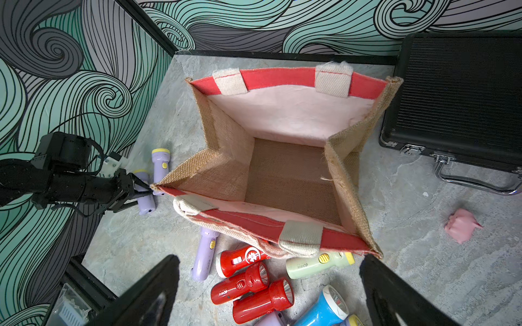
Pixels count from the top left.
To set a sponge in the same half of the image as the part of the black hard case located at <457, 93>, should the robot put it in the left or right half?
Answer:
Right.
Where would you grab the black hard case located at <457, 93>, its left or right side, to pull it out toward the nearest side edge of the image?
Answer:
Right.
